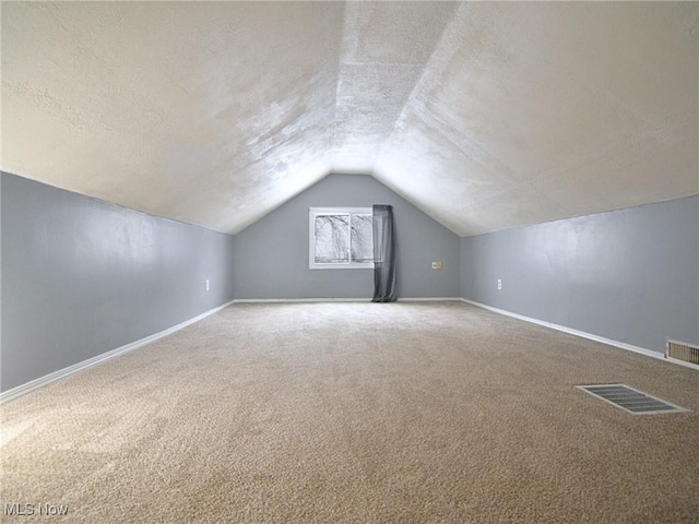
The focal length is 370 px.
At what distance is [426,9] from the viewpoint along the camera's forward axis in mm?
2223

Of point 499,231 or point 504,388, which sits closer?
point 504,388

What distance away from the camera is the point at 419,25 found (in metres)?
2.39

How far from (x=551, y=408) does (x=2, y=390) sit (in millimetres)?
2732

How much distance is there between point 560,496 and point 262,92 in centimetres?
275

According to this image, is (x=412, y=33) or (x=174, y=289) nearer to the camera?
(x=412, y=33)

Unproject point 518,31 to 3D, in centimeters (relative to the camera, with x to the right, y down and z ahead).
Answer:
(95, -130, 210)

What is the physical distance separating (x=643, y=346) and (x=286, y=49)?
3.46 metres

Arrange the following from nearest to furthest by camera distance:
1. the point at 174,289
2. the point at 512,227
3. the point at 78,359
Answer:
the point at 78,359, the point at 174,289, the point at 512,227

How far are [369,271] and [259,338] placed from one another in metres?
3.63

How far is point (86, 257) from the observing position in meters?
2.55

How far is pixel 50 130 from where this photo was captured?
5.94ft

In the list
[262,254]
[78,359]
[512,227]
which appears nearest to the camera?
[78,359]

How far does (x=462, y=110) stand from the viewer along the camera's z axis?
10.3 feet

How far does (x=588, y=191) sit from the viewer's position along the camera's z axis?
325cm

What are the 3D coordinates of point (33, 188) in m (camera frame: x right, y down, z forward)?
(-1.76, -0.41, 2.08)

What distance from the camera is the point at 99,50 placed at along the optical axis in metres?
1.56

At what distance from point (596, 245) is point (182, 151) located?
3721 mm

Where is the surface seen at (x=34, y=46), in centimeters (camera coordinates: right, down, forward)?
(-118, -81, 140)

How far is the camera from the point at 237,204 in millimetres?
4930

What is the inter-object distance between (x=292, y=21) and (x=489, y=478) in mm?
2371

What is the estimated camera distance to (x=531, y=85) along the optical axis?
2432 mm

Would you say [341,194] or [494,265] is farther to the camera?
[341,194]
